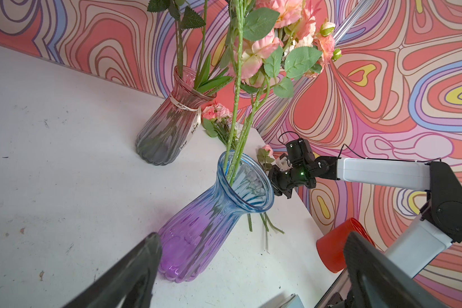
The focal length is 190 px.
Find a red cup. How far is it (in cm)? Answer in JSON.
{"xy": [330, 244], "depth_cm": 63.3}
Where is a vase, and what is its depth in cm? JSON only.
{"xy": [194, 233], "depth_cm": 28.5}
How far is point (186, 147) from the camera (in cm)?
57.5
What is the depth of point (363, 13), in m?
0.850
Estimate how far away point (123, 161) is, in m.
0.410
